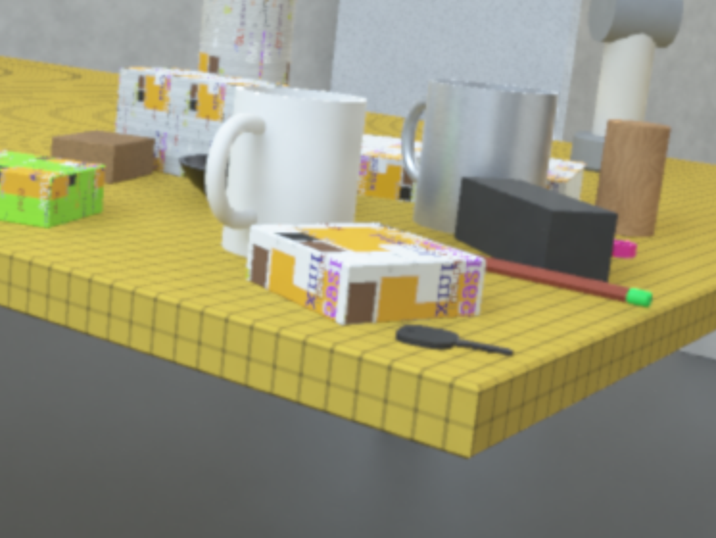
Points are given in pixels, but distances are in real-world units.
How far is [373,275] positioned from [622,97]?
748 mm

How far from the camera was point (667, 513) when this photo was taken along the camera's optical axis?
7.128 ft

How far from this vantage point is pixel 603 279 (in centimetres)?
67.9

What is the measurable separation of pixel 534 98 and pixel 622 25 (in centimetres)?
46.2

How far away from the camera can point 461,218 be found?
75.8 centimetres

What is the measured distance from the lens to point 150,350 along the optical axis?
55.2cm

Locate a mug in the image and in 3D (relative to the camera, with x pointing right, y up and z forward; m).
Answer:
[285, 160], at (-0.038, 0.057, 0.631)

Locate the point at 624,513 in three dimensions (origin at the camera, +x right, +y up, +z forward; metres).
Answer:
(0.459, -0.423, 2.149)

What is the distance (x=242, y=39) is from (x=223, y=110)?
11.6 cm

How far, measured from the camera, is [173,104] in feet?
2.95

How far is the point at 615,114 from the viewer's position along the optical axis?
1.22 m

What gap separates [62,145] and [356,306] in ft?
1.26

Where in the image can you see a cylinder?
[632,173]

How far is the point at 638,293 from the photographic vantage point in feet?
2.07

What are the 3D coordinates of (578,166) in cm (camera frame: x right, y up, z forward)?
(17.4, 8.2, 97.6)

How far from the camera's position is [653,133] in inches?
32.89

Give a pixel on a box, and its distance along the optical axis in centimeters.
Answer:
(365, 271), 52.8 centimeters
